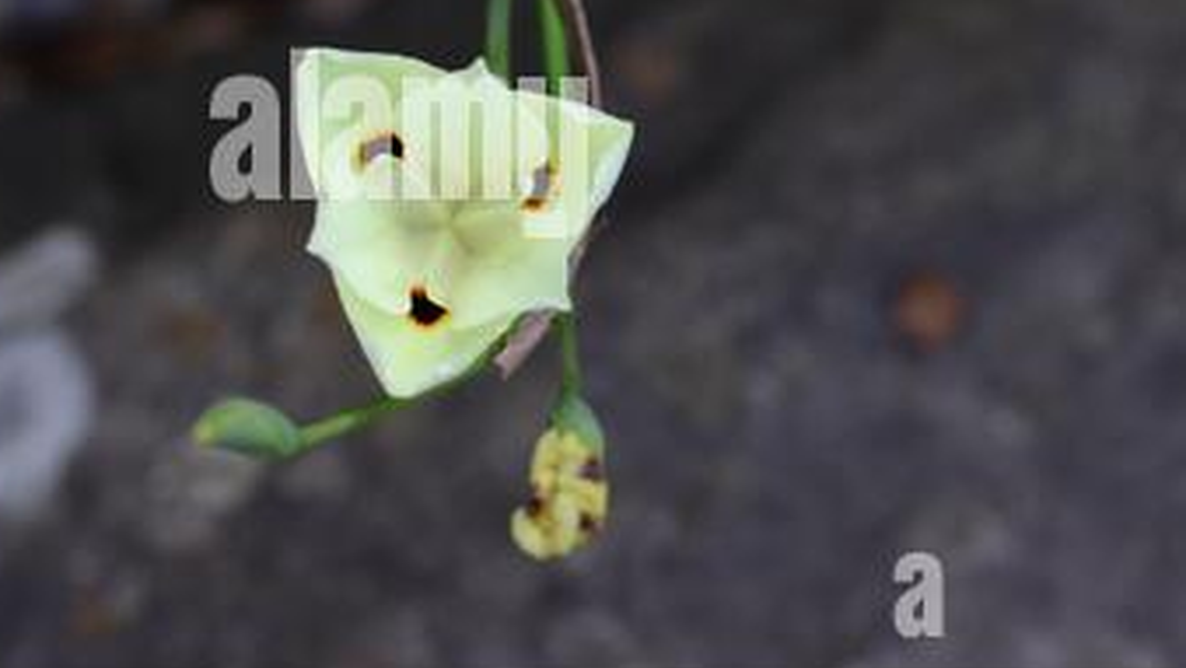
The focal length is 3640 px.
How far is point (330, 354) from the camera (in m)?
0.942
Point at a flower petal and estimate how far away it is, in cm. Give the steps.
Position in the image: (414, 347)
Endpoints: (355, 330), (477, 361)
Size in the image = √((477 - 355)² + (361 - 330)²) = 126 px
Real size ≈ 2.0 cm
Distance from the camera = focal length · real size / size in the image = 3640 · 2.0 / 126 = 57.8 cm
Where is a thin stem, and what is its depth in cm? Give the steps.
Position in the image: (376, 410)
Endpoints: (302, 442), (491, 365)
Size in the image = √((491 - 302)² + (442 - 365)²) = 204 px
Real size ≈ 3.6 cm
Distance from the camera = focal length · real size / size in the image = 3640 · 3.6 / 204 = 64.2 cm
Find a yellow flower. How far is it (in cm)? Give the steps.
Position in the image: (446, 204)
Endpoints: (400, 57), (484, 354)
Size in the image = √((484 - 400)² + (354 - 57)²) = 309 px
Real size ≈ 5.0 cm
Distance from the camera = focal length · real size / size in the image = 3640 · 5.0 / 309 = 58.9 cm
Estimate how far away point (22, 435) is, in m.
0.941
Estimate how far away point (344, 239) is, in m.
0.591
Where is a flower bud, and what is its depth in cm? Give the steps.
Position in the image: (561, 498)
Endpoints: (544, 561), (586, 410)
Size in the image = √((586 - 544)² + (561 - 410)²) = 157 px
Real size ≈ 2.7 cm
Distance from the camera = focal length · real size / size in the image = 3640 · 2.7 / 157 = 62.6 cm
